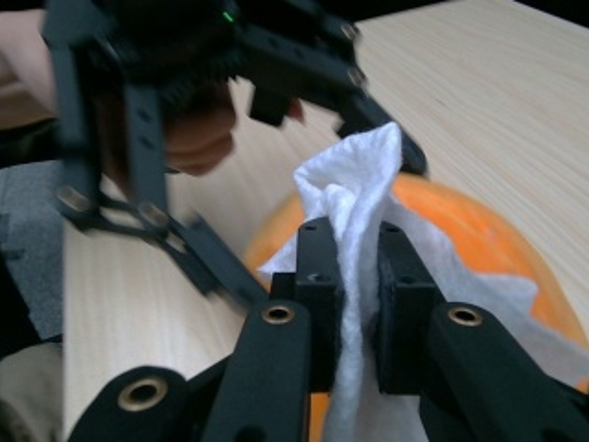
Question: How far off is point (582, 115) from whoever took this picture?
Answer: 0.347m

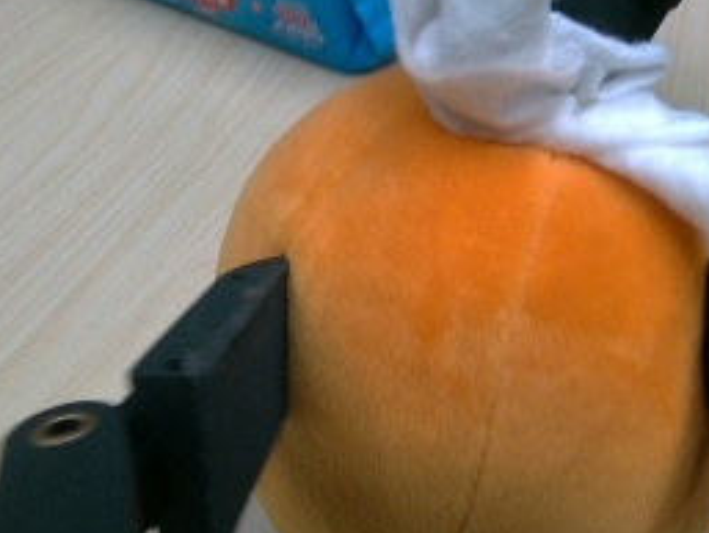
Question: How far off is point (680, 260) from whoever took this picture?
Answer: 0.078m

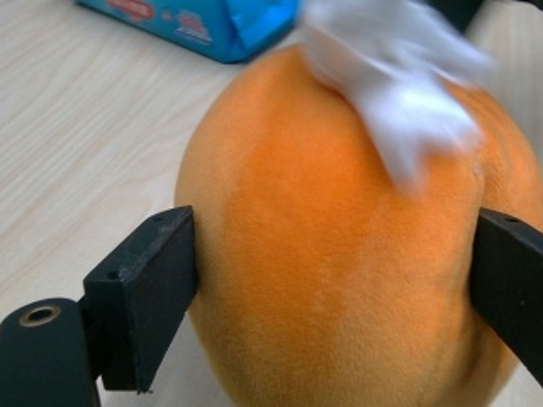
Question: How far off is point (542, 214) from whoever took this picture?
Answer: 0.095m

